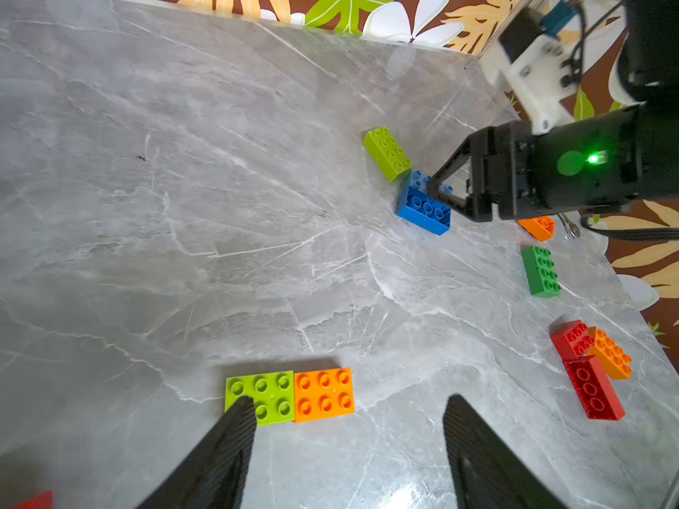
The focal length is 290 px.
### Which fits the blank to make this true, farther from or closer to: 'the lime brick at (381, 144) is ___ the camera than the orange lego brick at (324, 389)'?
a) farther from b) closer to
a)

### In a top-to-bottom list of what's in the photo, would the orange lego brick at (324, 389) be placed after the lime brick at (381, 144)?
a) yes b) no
a)

